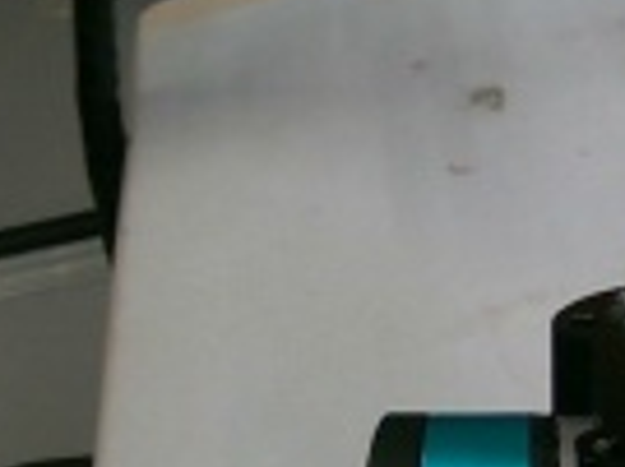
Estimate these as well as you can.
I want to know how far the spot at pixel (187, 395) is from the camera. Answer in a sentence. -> Looking through the camera, the spot at pixel (187, 395) is about 37.5 cm away.
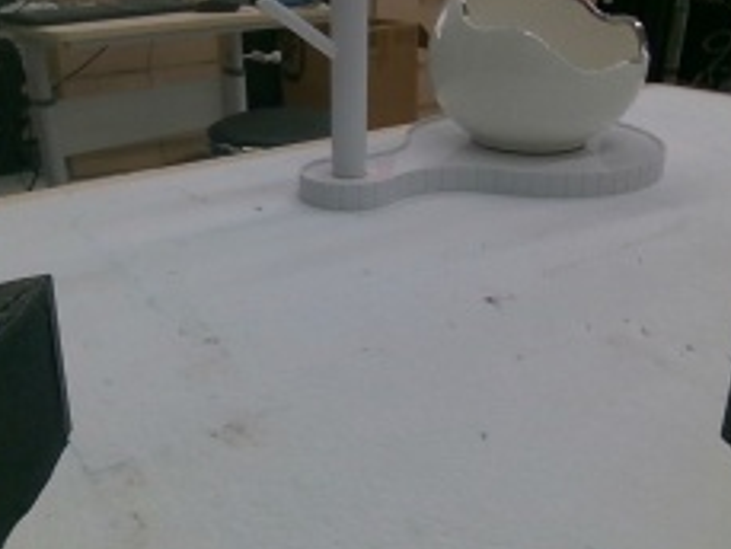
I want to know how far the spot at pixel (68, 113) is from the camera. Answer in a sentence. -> Looking through the camera, the spot at pixel (68, 113) is about 180.6 cm away.
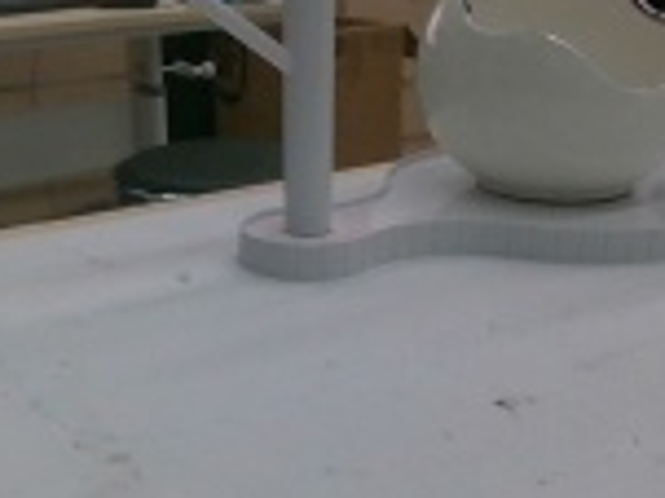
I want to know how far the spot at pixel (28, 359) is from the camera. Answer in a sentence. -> Looking through the camera, the spot at pixel (28, 359) is about 32.0 cm away.
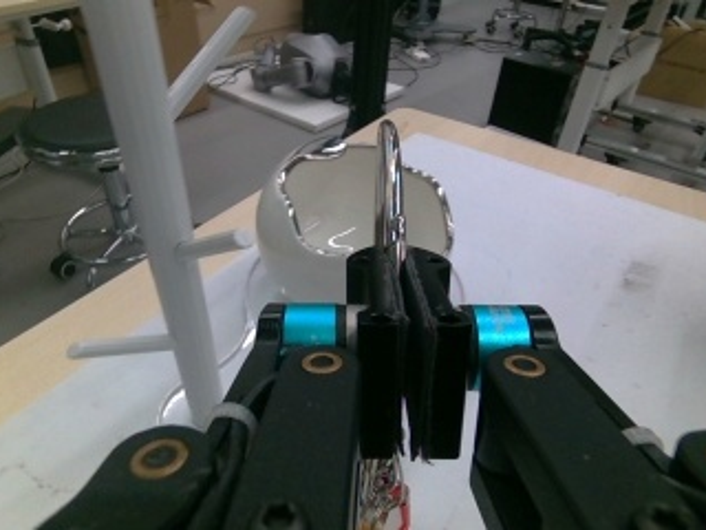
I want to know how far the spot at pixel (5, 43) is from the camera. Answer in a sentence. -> Looking through the camera, the spot at pixel (5, 43) is about 145.9 cm away.
